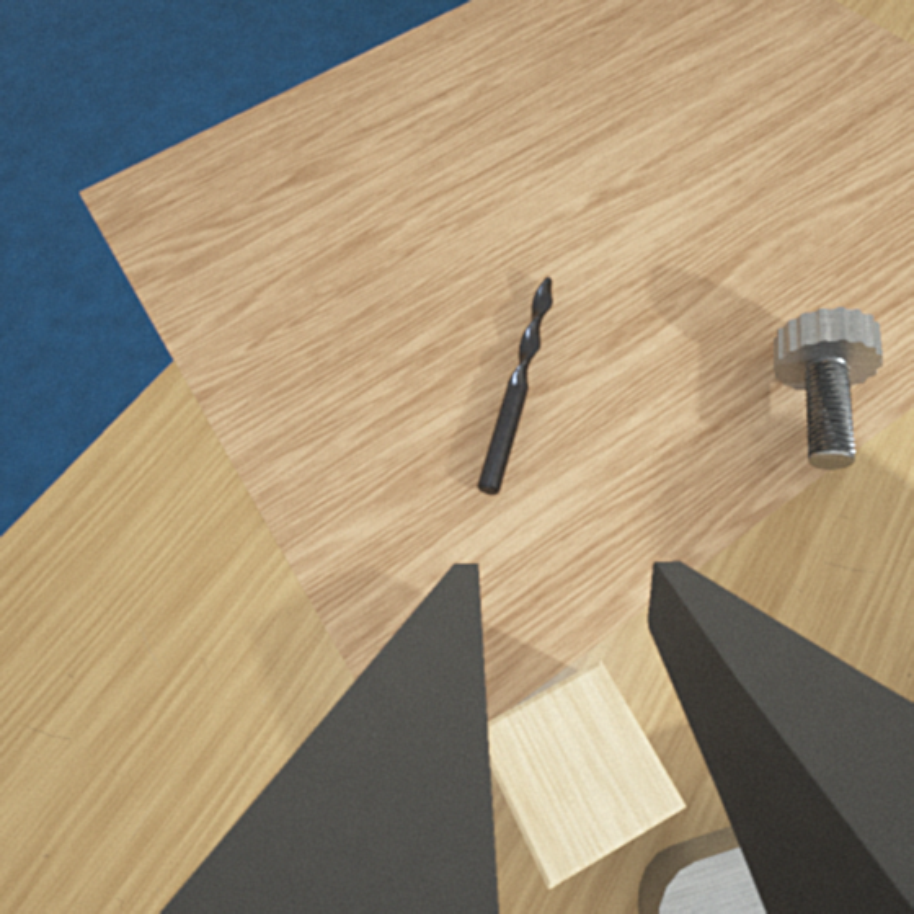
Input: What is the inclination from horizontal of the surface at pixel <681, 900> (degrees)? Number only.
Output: 0
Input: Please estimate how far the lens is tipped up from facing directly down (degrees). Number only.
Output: 25
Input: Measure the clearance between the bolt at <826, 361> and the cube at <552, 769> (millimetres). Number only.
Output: 117
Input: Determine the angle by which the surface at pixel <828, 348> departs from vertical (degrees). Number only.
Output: 3
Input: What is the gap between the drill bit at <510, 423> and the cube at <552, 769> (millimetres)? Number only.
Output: 76
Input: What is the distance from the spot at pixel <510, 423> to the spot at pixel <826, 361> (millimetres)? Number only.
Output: 128
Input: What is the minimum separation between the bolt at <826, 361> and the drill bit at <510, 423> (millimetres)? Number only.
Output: 97
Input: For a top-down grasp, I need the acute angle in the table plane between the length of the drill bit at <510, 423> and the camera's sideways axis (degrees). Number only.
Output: 74
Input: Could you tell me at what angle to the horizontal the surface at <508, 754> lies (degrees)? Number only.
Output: 0
